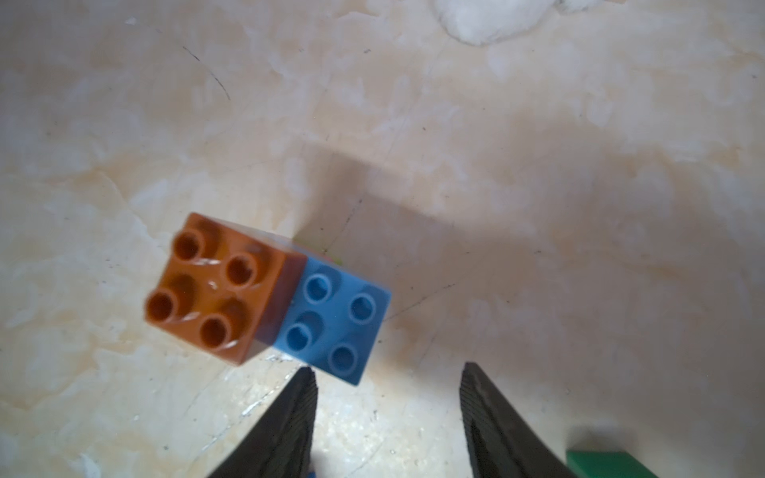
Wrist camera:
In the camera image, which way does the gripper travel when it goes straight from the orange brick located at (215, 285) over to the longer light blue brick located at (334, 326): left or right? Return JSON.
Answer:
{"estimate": "right"}
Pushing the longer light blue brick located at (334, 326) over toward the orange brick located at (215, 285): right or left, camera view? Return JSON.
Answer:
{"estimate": "left"}
